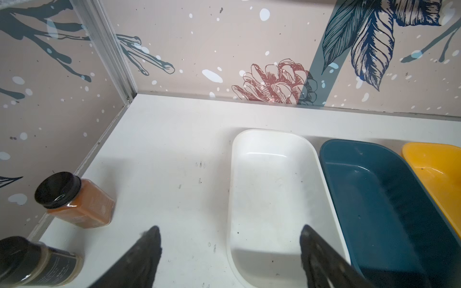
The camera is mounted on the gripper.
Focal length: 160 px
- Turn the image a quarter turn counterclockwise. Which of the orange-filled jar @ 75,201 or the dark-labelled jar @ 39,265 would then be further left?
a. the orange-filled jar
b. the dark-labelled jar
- a.
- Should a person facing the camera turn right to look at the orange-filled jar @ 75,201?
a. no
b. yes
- b.
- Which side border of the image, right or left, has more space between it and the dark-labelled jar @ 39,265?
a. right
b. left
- a.
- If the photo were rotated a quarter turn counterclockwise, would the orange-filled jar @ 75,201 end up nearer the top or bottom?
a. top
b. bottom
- b.
